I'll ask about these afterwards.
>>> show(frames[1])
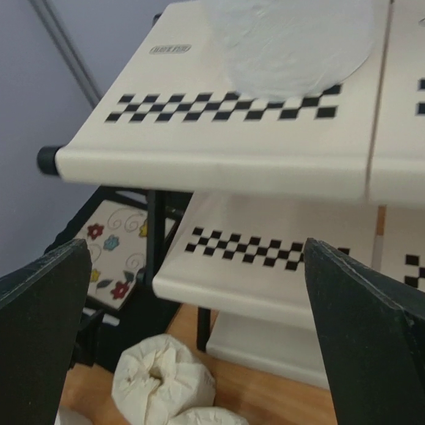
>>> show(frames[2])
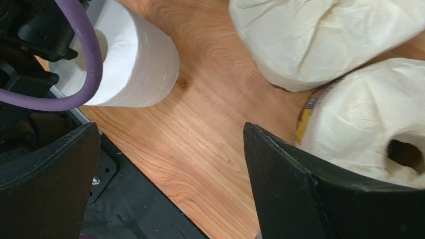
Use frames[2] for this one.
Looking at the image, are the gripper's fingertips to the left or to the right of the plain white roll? right
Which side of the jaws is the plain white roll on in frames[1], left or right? right
